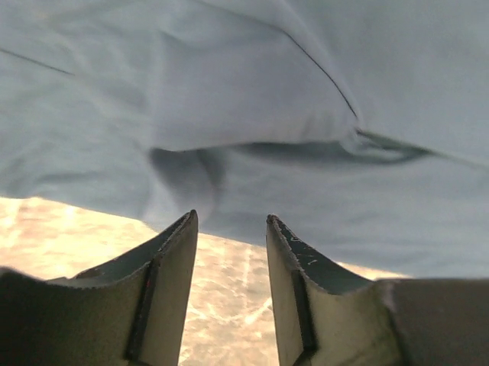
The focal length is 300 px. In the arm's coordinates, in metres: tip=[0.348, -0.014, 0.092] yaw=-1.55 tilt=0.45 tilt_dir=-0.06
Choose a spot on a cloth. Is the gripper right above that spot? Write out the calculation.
Cloth: pixel (331, 116)
Where the gripper would land: (232, 162)
Offset right in the image ≈ 0.070 m
Offset up in the image ≈ 0.035 m
Image right, in the arm's axes = (cos(yaw), sin(yaw)) = (cos(-1.55), sin(-1.55)) = (0.021, -1.000)
Image up, in the arm's axes = (-sin(yaw), cos(yaw)) = (1.000, 0.021)
Move = offset right · image right + offset up · image up = 0.070 · (0.021, -1.000) + 0.035 · (1.000, 0.021) = (0.036, -0.069) m
New position = tip + move = (0.348, -0.014) + (0.036, -0.069) = (0.384, -0.083) m
Length of the move = √(0.036² + (-0.069)²) = 0.078 m
Lined up (within 0.02 m)? 0.078 ≥ 0.02, so no
